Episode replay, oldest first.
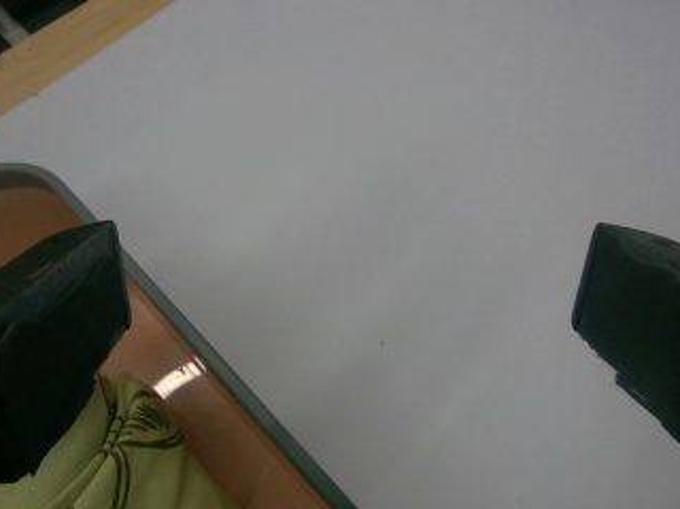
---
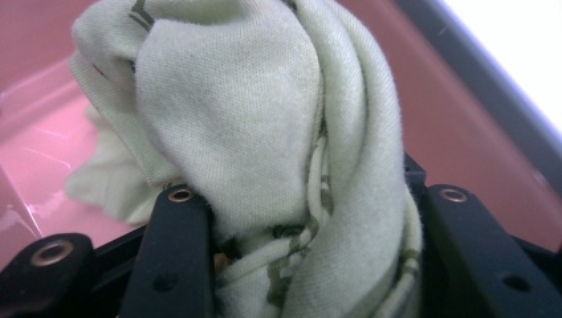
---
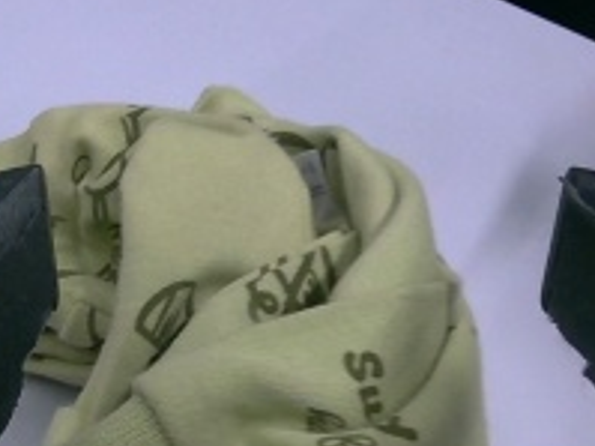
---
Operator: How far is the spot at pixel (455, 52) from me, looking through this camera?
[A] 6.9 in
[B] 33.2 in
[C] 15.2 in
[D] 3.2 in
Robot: C
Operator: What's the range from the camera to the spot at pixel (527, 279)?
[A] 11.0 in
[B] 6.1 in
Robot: A
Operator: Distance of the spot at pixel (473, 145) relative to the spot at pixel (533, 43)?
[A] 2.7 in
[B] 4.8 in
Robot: B
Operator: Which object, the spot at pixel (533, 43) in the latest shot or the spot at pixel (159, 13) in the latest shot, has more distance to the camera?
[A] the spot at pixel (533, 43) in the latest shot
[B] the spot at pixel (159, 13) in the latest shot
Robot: A
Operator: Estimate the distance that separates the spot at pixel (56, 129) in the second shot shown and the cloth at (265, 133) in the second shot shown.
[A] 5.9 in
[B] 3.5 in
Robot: A
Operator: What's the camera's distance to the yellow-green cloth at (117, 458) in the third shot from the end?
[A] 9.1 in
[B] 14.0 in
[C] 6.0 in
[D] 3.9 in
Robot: C
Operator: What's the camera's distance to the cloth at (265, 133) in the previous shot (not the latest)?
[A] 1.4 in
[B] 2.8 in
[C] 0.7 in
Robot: B
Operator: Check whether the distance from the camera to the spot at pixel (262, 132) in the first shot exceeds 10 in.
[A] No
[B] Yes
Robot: B
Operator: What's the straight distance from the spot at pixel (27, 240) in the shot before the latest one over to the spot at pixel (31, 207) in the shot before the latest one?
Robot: 0.7 in
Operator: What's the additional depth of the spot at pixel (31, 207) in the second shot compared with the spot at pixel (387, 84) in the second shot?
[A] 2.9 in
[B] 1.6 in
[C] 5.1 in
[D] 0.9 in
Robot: A
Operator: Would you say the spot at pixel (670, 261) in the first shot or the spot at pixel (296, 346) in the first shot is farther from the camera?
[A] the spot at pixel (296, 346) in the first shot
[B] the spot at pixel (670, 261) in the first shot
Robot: A
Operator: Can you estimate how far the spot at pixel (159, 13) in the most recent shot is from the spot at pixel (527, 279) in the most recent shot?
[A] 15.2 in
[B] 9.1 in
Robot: B
